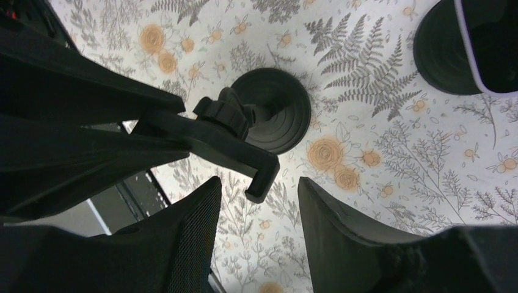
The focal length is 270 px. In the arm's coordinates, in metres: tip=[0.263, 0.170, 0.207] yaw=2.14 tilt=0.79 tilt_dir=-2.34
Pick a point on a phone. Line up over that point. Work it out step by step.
Phone: at (488, 16)
Spot straight below the gripper: (260, 181)
Error right in the picture ≈ 0.194 m
Error up in the picture ≈ 0.137 m
Picture right, in the arm's axes = (cos(yaw), sin(yaw)) = (cos(2.14), sin(2.14)) = (-0.539, 0.842)
Picture up, in the arm's axes = (-sin(yaw), cos(yaw)) = (-0.842, -0.539)
Move = error right × picture right + error up × picture up = 0.194 × (-0.539, 0.842) + 0.137 × (-0.842, -0.539) = (-0.220, 0.090) m
Goal = tip + move = (0.263, 0.170) + (-0.220, 0.090) = (0.043, 0.260) m
Distance to move = √((-0.220)² + 0.090²) = 0.238 m
Lined up before moving (within 0.02 m)? 0.238 ≥ 0.02, so no
